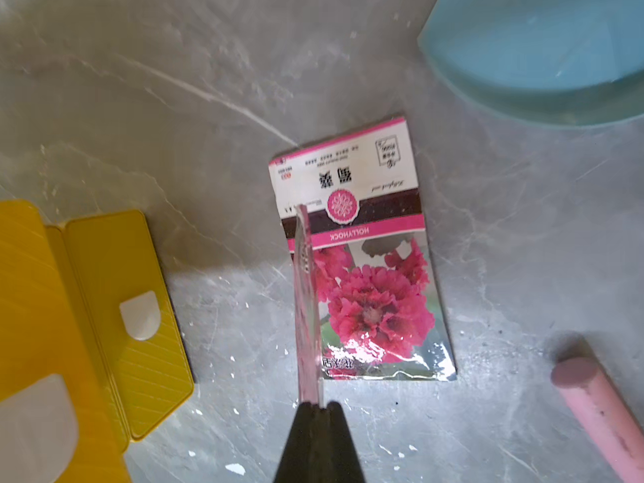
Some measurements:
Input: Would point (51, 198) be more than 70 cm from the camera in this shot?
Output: no
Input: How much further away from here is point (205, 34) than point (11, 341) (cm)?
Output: 12.8
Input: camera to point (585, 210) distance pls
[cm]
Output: 19.6
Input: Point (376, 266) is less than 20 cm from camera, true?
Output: no
